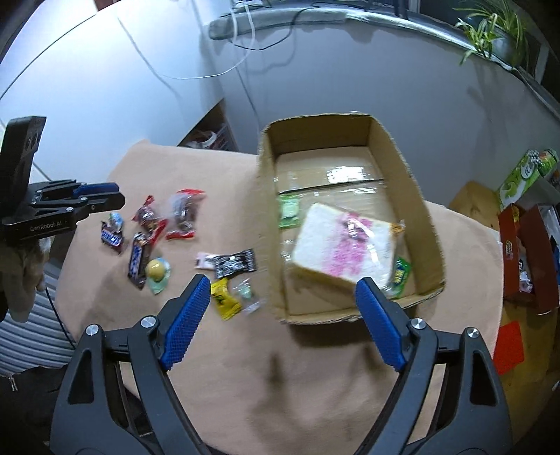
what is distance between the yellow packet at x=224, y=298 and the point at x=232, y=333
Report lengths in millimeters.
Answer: 42 mm.
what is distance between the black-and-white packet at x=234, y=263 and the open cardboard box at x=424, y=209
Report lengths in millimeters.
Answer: 219 mm.
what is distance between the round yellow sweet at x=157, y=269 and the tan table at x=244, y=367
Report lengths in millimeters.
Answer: 166 mm.
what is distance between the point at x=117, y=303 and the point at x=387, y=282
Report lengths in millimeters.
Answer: 362 mm.
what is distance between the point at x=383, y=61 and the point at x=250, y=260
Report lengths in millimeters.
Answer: 555 mm.
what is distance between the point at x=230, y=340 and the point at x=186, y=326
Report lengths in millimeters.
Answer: 157 mm.
